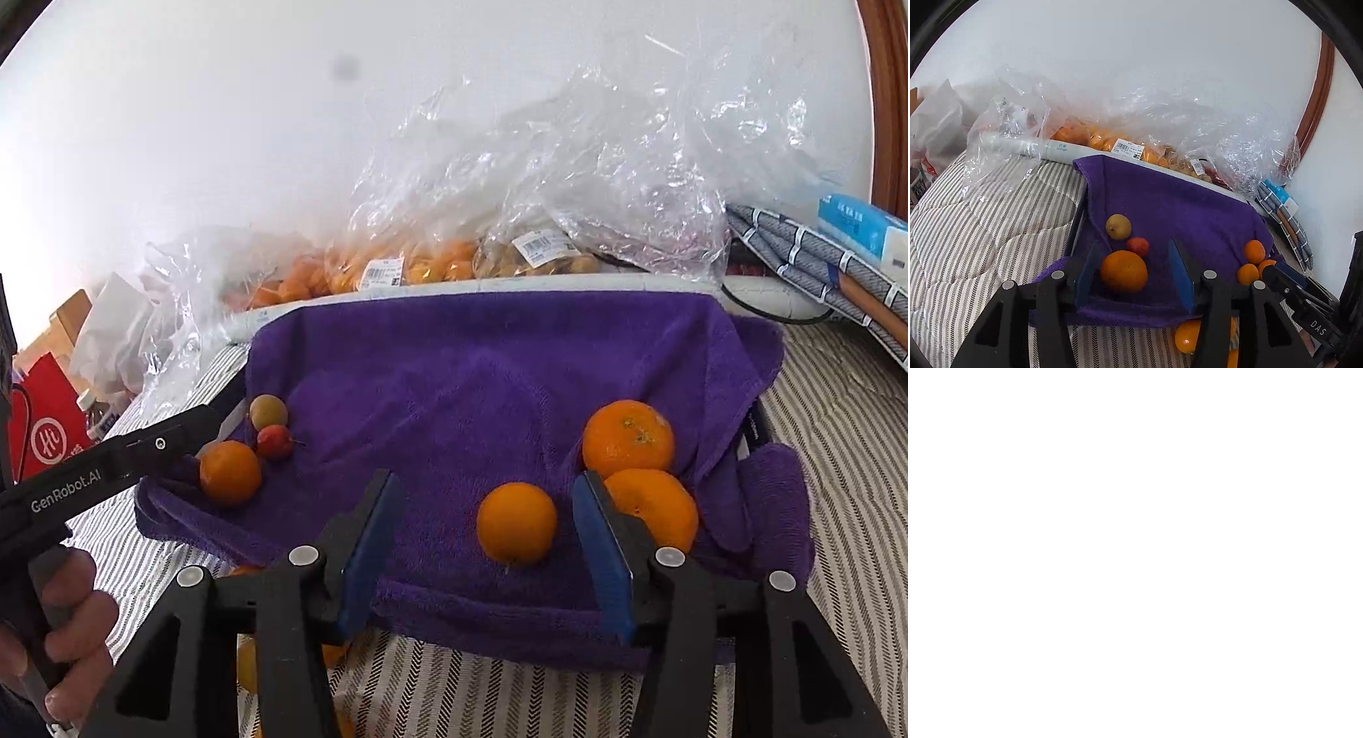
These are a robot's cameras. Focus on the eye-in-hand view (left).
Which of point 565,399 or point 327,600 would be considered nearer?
point 327,600

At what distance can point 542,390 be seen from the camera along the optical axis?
222mm

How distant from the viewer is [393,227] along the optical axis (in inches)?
15.82

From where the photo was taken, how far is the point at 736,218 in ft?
0.830

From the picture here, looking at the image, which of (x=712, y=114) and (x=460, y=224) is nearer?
(x=712, y=114)

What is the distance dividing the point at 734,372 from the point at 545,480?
10.9 cm

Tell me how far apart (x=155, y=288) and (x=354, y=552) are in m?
0.700

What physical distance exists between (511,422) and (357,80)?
412 mm

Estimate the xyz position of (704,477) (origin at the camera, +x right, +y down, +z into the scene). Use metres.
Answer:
(0.107, 0.047, 0.143)

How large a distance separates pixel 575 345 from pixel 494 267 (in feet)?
0.401

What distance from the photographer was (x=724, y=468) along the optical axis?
0.466ft

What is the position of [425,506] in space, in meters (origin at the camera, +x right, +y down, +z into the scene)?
(-0.014, 0.065, 0.182)

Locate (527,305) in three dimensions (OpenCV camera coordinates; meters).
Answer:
(0.049, -0.043, 0.264)

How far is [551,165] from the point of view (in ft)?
1.082

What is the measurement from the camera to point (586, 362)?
232mm

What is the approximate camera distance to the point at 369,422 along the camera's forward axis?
24.1 centimetres

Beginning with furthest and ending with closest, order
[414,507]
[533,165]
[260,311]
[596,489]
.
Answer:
[260,311]
[533,165]
[414,507]
[596,489]

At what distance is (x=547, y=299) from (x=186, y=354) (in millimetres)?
344

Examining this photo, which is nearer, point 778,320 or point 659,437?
point 659,437

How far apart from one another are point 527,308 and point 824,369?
0.720 feet

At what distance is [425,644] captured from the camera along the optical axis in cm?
13.0

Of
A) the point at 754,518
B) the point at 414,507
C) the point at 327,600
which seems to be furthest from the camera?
the point at 414,507

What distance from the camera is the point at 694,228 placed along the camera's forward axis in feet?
0.800
